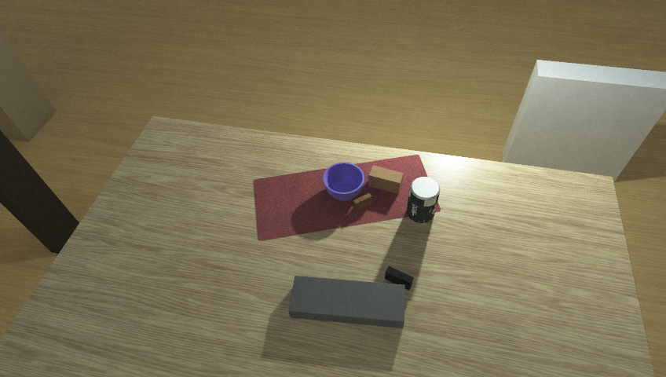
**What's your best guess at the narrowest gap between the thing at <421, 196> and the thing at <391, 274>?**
17 centimeters

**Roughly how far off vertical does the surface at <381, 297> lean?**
90 degrees

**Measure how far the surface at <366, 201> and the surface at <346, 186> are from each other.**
9 centimeters

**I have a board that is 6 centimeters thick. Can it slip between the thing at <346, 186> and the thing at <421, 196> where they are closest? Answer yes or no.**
yes

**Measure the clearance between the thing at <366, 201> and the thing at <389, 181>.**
5 centimeters

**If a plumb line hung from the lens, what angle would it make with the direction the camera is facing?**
39 degrees

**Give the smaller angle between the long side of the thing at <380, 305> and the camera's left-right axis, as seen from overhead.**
6 degrees

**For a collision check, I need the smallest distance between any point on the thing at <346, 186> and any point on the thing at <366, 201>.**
1 centimeter

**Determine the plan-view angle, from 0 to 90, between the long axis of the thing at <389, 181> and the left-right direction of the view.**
21 degrees

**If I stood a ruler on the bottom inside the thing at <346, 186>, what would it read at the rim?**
6 centimeters

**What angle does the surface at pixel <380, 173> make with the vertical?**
89 degrees

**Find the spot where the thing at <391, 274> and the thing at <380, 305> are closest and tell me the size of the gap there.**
1 centimeter

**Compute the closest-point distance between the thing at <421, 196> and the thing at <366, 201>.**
10 centimeters

